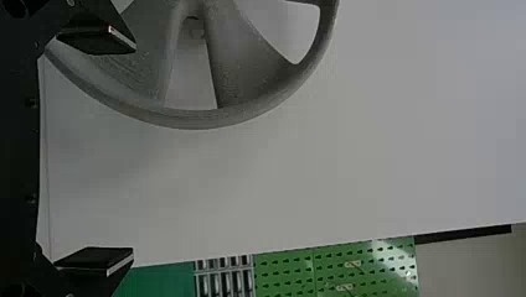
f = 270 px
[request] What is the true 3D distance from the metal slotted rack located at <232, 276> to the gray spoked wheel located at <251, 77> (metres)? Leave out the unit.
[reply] 0.927
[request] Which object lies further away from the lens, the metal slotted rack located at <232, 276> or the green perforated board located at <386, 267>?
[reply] green perforated board
